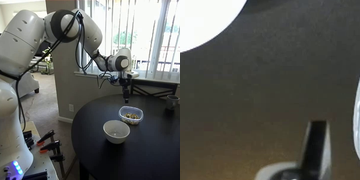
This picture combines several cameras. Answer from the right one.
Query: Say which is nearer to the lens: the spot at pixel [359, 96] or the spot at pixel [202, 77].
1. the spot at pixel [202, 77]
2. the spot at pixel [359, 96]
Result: 2. the spot at pixel [359, 96]
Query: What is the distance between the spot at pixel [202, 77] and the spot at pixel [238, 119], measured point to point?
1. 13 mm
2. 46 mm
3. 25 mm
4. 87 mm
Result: 2. 46 mm
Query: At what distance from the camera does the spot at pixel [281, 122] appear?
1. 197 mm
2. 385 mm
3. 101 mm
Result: 2. 385 mm
